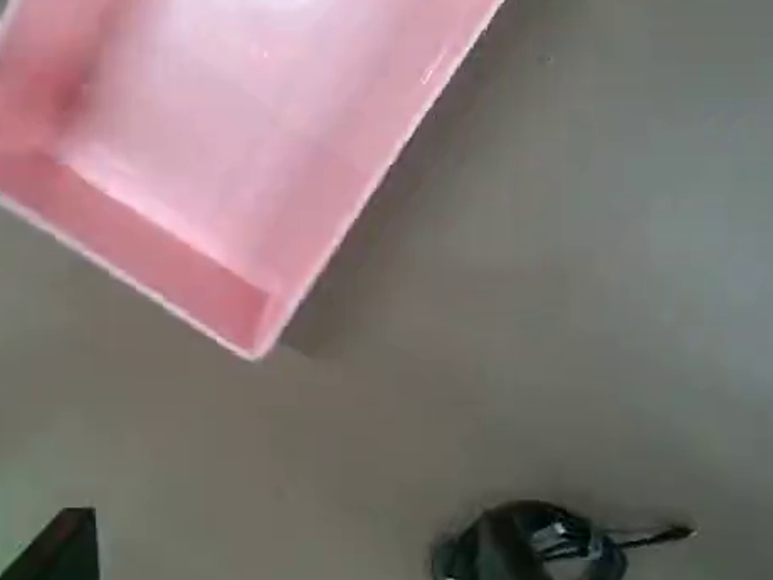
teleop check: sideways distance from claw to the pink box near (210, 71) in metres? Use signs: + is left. 0.082
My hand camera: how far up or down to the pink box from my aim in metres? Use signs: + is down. -0.181
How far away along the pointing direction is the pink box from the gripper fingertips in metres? 0.338
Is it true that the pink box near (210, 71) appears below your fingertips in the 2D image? no
